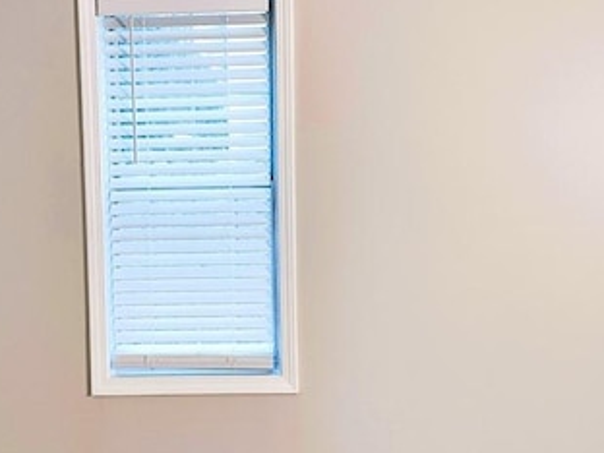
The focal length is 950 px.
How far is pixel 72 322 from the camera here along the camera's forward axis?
319 cm

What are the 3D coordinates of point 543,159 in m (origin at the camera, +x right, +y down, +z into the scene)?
(0.78, -0.22, 3.15)

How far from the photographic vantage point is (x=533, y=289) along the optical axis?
3183mm

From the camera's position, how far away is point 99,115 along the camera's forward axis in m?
3.14

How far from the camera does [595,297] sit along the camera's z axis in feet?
10.4

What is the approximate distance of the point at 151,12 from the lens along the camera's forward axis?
10.2 ft

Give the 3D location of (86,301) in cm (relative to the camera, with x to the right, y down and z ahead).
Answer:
(-74, 25, 318)

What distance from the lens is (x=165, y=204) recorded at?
320cm

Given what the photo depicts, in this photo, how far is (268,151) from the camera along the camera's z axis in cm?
319

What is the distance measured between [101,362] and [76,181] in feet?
2.05

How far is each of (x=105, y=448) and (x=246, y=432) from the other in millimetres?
494

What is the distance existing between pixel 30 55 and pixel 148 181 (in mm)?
573

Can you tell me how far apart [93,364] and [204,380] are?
381 millimetres

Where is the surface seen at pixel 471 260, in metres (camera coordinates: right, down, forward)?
(0.55, 0.11, 3.17)

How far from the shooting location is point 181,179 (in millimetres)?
3189

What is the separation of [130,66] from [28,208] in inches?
23.3

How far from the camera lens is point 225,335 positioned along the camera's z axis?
10.7 feet

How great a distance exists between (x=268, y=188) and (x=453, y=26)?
80cm
